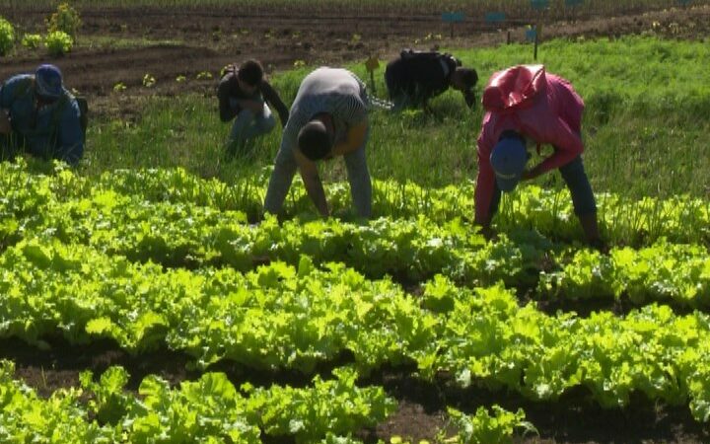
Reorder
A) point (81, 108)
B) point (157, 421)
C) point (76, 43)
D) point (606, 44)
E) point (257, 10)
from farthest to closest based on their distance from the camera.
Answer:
1. point (257, 10)
2. point (76, 43)
3. point (606, 44)
4. point (81, 108)
5. point (157, 421)

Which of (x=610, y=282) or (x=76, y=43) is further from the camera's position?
(x=76, y=43)

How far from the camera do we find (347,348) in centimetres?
571

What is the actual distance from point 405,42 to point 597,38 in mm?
4077

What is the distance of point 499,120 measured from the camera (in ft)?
23.0

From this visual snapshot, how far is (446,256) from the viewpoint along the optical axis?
272 inches

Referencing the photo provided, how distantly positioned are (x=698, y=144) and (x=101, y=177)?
5.06 meters

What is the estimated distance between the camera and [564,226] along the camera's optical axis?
7.62 meters

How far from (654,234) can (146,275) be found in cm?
324

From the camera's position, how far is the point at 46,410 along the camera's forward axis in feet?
15.1

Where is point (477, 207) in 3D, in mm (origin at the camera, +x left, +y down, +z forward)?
(-778, -91, 7418)

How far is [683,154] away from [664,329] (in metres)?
4.65

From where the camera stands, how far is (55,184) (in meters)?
8.49

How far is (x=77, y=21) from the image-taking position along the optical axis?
20984 mm

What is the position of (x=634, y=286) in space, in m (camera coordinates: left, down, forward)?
(-1.53, 0.35, 6.42)

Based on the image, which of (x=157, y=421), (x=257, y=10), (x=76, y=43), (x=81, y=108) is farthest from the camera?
(x=257, y=10)

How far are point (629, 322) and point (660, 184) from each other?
3.33 metres

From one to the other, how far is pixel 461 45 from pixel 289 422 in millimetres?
14945

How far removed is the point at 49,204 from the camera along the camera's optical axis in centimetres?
778

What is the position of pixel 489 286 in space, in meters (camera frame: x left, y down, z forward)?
(-0.77, 0.37, 6.74)

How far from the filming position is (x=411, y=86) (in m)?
12.5

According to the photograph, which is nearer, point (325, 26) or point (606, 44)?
point (606, 44)

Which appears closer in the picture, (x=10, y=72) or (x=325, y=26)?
(x=10, y=72)
